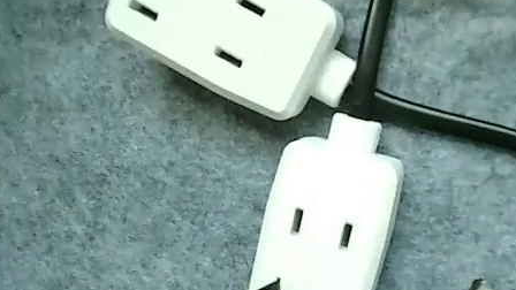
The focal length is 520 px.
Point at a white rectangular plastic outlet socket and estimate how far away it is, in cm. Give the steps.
Pixel: (332, 237)
Edges: (263, 215), (387, 247)
Apparent size = √((387 - 263)² + (247 - 215)²) = 128 px
Physical size ≈ 3.3 cm
Depth = focal length × physical size / apparent size = 520 × 3.3 / 128 = 13.4 cm
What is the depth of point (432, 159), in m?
0.13
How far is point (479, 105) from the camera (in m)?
0.12
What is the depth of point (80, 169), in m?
0.16
